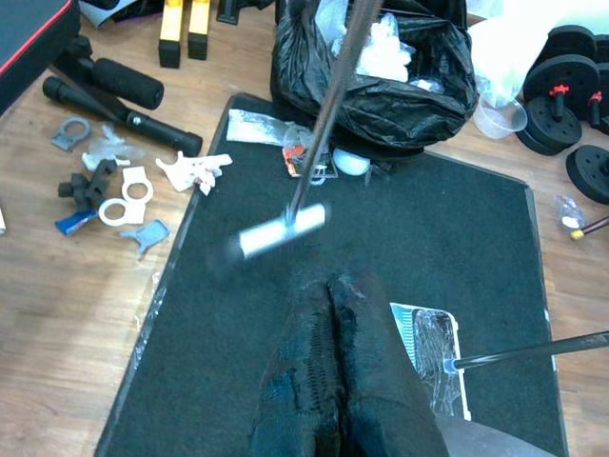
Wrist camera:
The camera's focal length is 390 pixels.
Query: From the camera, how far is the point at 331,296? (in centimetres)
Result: 8.6 centimeters
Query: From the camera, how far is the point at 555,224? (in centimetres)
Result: 103.7 centimeters
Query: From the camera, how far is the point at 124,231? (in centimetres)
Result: 75.5 centimeters
